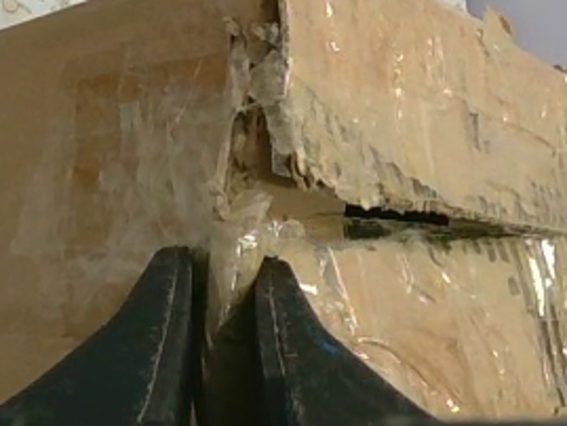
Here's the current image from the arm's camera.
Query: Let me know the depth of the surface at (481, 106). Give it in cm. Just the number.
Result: 20
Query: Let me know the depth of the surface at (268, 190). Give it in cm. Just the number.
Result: 14
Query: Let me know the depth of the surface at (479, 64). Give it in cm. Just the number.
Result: 20
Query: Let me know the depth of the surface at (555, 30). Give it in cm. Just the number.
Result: 81
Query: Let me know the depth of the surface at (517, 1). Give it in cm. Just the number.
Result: 83
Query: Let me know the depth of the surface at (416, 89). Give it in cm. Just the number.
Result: 17
